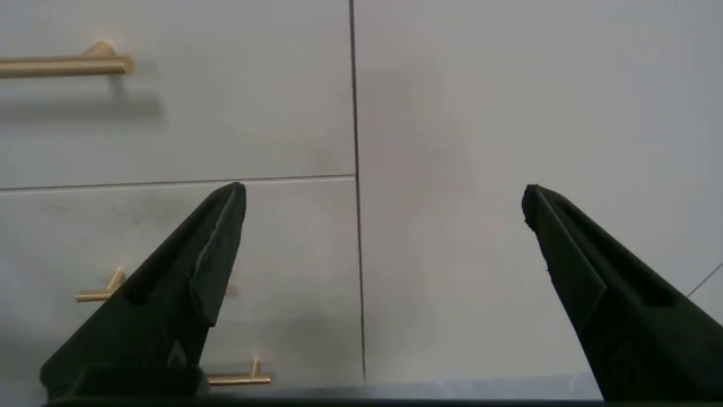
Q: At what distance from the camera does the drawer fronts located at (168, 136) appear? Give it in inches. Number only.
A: 9.4
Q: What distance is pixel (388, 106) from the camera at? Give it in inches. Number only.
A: 9.1
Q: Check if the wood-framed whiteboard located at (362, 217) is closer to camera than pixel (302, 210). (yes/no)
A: not in this picture
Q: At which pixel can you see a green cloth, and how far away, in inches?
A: not in this picture
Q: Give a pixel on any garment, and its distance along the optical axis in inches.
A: no garment visible
